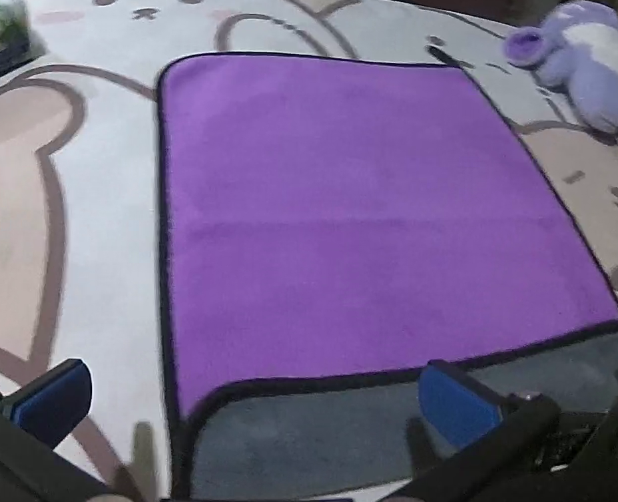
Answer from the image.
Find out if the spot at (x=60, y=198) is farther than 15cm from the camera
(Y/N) Y
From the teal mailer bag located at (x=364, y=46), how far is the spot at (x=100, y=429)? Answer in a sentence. I'd need a view that shows the teal mailer bag, and this one doesn't.
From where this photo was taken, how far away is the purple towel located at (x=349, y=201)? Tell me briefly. About 30.1cm from the camera.
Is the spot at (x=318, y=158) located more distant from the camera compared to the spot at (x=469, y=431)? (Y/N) Y
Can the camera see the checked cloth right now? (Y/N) N
